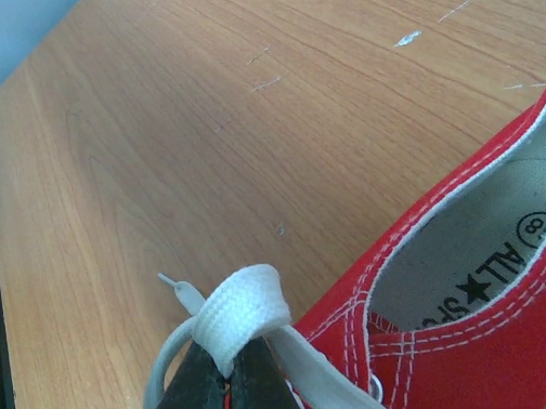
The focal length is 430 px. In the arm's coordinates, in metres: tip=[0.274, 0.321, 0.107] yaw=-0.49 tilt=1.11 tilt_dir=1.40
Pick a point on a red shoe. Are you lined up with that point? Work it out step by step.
Red shoe: pixel (451, 312)
Going straight down, the gripper lands at: (356, 402)
Error right in the image ≈ 0.044 m
Error up in the image ≈ 0.020 m
Image right, in the arm's axes = (cos(yaw), sin(yaw)) = (cos(-0.49), sin(-0.49)) = (0.882, -0.471)
Image up, in the arm's axes = (-sin(yaw), cos(yaw)) = (0.471, 0.882)
Move = error right × image right + error up × image up = 0.044 × (0.882, -0.471) + 0.020 × (0.471, 0.882) = (0.048, -0.003) m
Target = tip + move = (0.274, 0.321) + (0.048, -0.003) = (0.322, 0.318) m
Length of the move = √(0.048² + (-0.003)²) = 0.048 m
Lined up (within 0.02 m)? 0.048 ≥ 0.02, so no
